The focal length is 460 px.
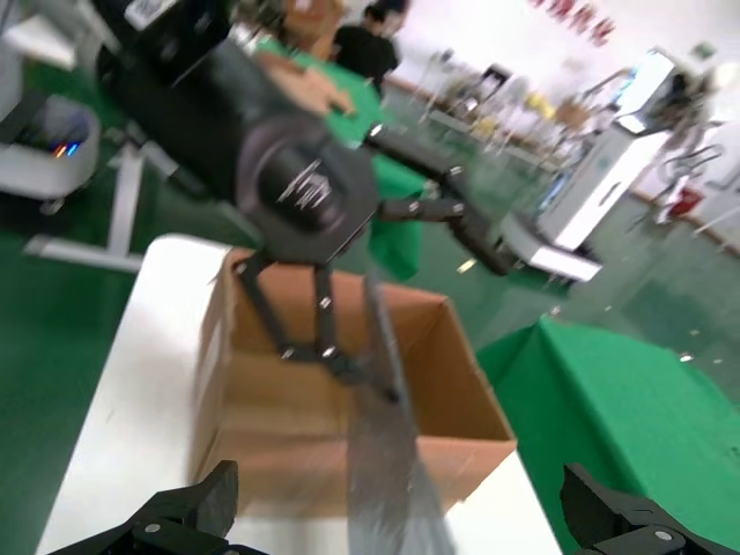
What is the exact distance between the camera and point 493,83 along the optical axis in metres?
5.387

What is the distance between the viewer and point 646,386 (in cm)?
111.2

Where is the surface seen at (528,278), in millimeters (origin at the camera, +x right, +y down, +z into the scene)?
(1090, -17, 3154)

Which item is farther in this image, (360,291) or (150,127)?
(360,291)

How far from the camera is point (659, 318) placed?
11.980 feet

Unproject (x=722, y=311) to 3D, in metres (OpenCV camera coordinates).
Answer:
(3.472, 0.309, 4.448)

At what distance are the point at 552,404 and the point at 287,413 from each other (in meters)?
0.694

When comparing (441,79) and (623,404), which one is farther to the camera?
(441,79)

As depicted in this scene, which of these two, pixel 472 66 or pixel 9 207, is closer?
pixel 9 207

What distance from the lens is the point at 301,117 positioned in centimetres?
21.5

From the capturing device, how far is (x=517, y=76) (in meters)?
5.712

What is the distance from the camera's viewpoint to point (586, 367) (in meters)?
1.058

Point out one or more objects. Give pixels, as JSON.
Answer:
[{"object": "bag", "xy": [387, 464]}]

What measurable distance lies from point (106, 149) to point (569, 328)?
2117 mm

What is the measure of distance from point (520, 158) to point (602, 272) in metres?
2.421

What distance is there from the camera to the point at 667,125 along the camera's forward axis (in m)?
2.701

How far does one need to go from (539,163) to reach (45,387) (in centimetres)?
586.2

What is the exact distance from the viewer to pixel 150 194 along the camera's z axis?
1997 mm
